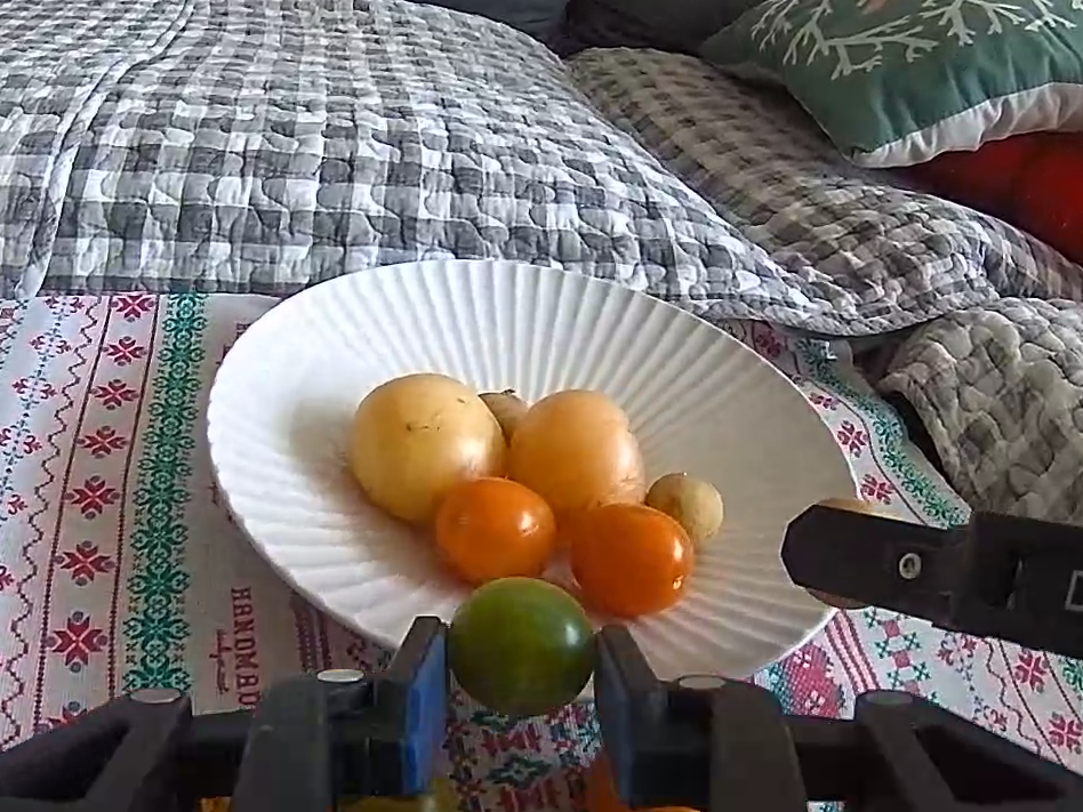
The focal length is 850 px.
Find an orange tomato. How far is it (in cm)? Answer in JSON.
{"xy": [631, 553], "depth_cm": 22.7}
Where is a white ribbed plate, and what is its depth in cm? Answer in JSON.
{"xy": [706, 409], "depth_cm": 32.0}
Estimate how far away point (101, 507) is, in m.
0.250
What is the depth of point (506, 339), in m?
0.336
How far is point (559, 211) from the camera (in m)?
0.392
